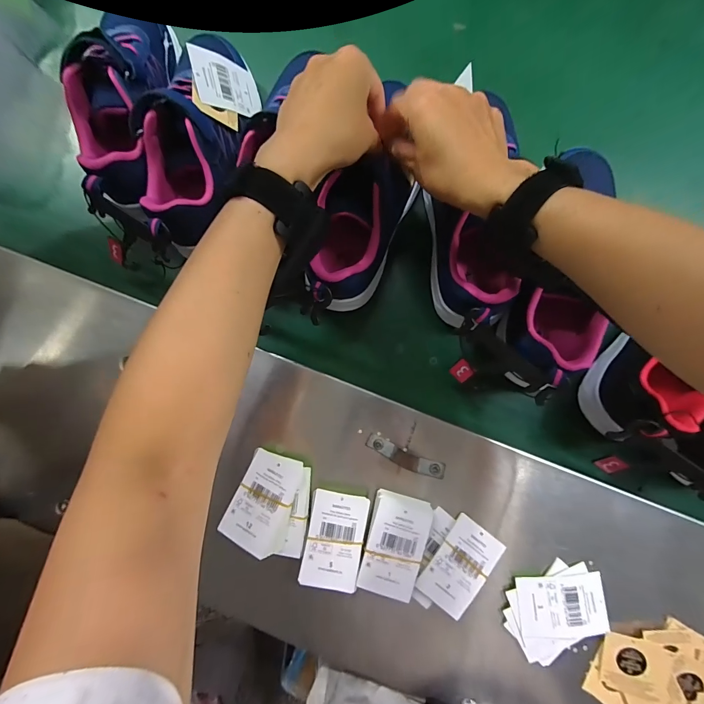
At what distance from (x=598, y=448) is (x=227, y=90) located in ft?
1.69

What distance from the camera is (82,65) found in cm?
32.5

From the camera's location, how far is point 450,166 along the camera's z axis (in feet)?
0.77

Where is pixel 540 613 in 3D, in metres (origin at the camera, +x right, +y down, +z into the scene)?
(0.168, 0.232, 0.300)

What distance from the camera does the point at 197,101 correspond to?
0.31 metres

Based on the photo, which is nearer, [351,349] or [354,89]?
[354,89]

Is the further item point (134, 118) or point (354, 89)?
point (134, 118)

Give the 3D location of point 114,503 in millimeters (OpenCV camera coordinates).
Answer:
(-110, 70, 156)

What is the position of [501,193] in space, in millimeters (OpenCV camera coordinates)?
(97, -102, 218)

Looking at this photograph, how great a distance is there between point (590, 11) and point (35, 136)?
66.8cm

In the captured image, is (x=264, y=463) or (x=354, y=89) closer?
(x=354, y=89)

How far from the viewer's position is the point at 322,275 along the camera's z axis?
292mm

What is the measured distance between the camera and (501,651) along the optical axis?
1.179 ft

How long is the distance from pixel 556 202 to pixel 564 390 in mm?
221

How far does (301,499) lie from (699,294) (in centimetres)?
30.2

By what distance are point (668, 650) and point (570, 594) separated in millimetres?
90

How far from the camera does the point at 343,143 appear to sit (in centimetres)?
22.0

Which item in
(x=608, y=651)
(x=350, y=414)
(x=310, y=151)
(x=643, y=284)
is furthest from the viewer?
(x=350, y=414)

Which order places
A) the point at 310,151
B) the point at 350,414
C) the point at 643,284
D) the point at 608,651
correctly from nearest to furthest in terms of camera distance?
the point at 643,284 < the point at 310,151 < the point at 608,651 < the point at 350,414

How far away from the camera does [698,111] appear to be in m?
0.40

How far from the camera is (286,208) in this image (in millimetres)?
200

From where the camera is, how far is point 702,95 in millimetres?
400

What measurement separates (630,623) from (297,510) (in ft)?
1.06
